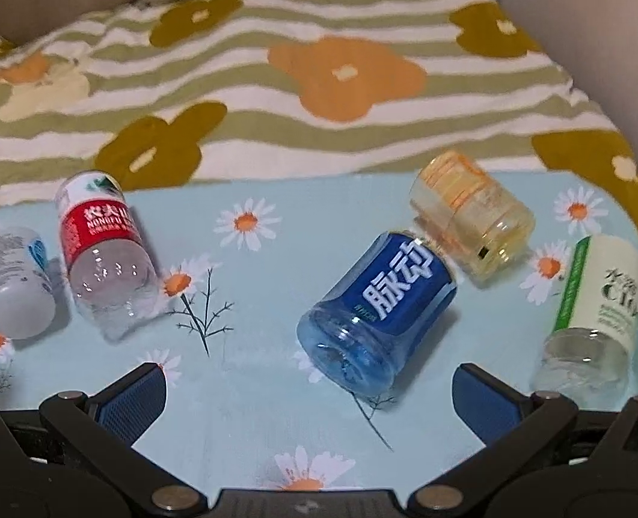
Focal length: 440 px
(1) How far off is the spot at pixel x=151, y=286 from whoever took this picture (mm)? Tell me briefly.
Solution: Depth: 298 millimetres.
(2) Give me the range from the camera to the spot at pixel x=62, y=107. Report lengths in mm. Tell me briefly.
Solution: Looks like 802 millimetres.
(3) Which of the spot at pixel x=320, y=372 and the spot at pixel x=8, y=419 is the camera farther from? Tell me briefly.
Solution: The farther one is the spot at pixel x=320, y=372.
(4) Can you tell me whether the spot at pixel x=65, y=119 or the spot at pixel x=332, y=393 is closer to the camera? Tell me briefly.
Solution: The spot at pixel x=332, y=393 is closer to the camera.
(5) If I'm looking through this camera, how far away is the spot at pixel x=35, y=60 (mm)? Tell me briefly.
Solution: Somewhere near 902 millimetres.
